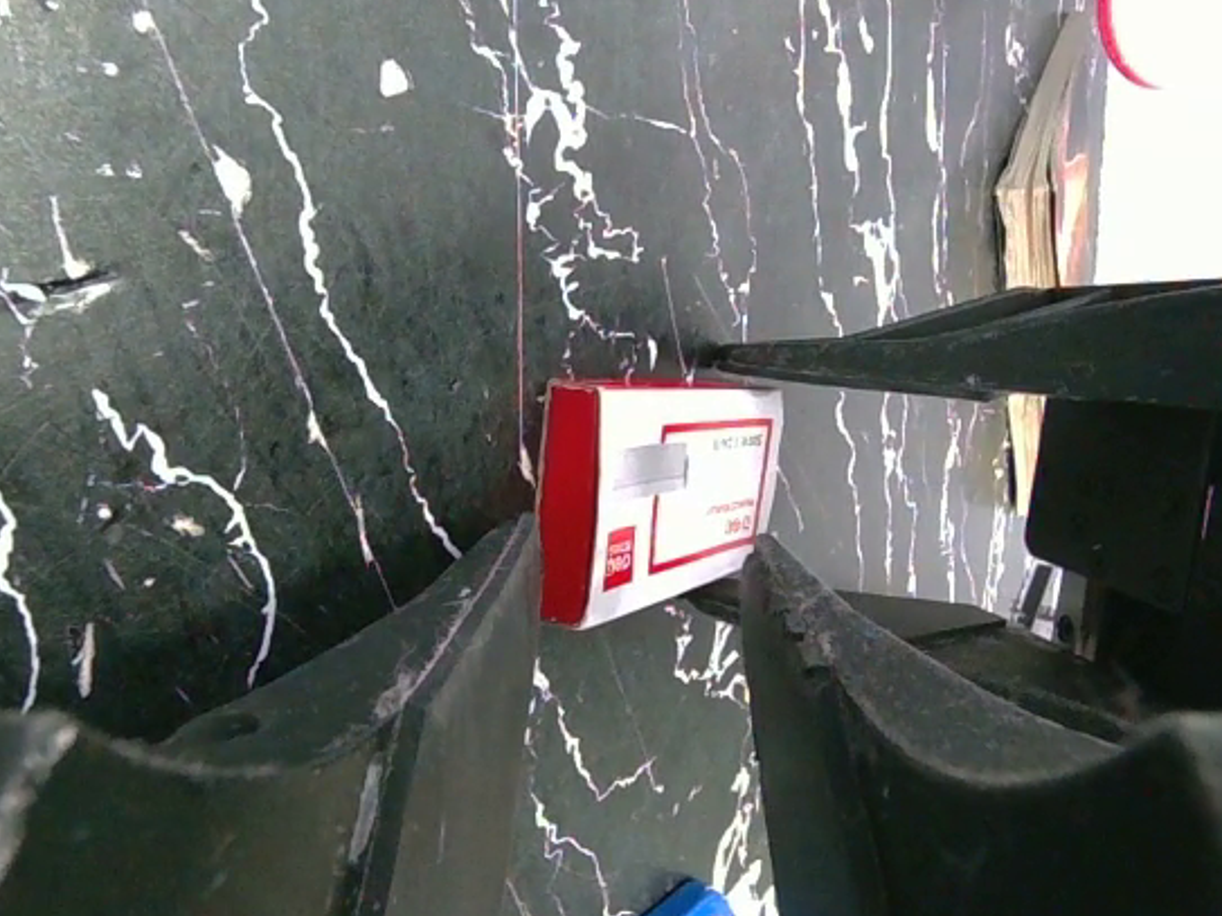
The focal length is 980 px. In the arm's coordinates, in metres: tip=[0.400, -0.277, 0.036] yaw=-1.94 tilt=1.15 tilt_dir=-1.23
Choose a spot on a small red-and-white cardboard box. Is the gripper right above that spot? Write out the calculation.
Small red-and-white cardboard box: pixel (656, 451)
Spot straight below the gripper: (584, 533)
Gap right in the picture ≈ 0.020 m
Gap up in the picture ≈ 0.009 m
Picture right, in the arm's axes = (cos(yaw), sin(yaw)) = (cos(-1.94), sin(-1.94)) = (-0.361, -0.933)
Picture up, in the arm's axes = (-sin(yaw), cos(yaw)) = (0.933, -0.361)
Move = gap right × picture right + gap up × picture up = 0.020 × (-0.361, -0.933) + 0.009 × (0.933, -0.361) = (0.001, -0.022) m
Target = tip + move = (0.400, -0.277) + (0.001, -0.022) = (0.401, -0.299) m
Length of the move = √(0.001² + (-0.022)²) = 0.022 m
Lined up (within 0.02 m)? 0.022 ≥ 0.02, so no
